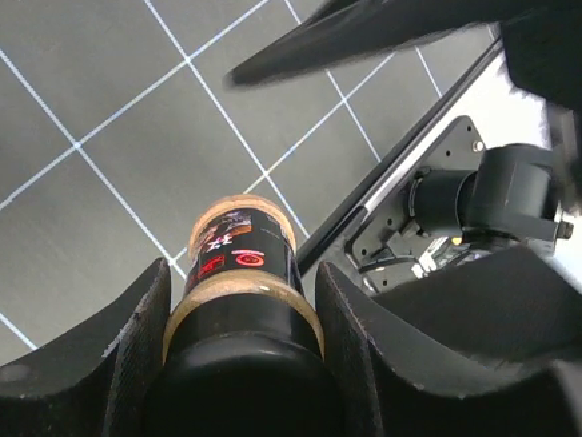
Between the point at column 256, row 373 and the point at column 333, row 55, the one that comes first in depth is the point at column 256, row 373.
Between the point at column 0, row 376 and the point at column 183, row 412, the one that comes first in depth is the point at column 0, row 376.
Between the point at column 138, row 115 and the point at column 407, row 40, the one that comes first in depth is the point at column 407, row 40.
